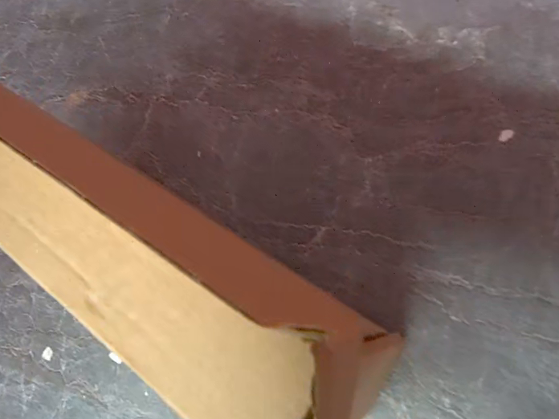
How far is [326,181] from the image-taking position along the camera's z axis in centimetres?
30.8

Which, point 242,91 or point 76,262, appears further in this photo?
point 242,91

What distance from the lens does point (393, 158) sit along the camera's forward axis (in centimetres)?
30.3

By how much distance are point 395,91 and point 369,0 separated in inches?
2.33

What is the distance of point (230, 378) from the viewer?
0.492ft

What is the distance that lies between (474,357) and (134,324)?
0.175m

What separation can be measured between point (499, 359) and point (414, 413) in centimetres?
4.6

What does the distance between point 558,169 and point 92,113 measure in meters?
0.279

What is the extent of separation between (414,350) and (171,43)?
9.15 inches

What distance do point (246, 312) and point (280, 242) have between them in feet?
0.528

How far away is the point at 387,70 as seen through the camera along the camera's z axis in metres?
0.315

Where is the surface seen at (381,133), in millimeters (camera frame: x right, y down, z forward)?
(54, -41, 307)

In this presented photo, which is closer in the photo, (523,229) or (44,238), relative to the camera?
(44,238)

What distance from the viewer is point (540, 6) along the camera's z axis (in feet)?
0.992

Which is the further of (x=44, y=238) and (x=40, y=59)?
(x=40, y=59)

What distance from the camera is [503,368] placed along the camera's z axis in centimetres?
26.8

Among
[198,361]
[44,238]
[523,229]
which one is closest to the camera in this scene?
[198,361]

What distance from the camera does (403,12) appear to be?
0.320 meters

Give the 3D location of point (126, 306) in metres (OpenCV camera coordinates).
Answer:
(-0.048, 0.027, 0.164)

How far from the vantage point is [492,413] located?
0.869 feet

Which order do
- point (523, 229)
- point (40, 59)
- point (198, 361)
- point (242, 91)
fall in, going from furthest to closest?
point (40, 59), point (242, 91), point (523, 229), point (198, 361)

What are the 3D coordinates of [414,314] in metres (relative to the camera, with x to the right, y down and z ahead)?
(0.065, 0.047, 0.282)

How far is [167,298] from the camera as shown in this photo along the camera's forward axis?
6.22 inches
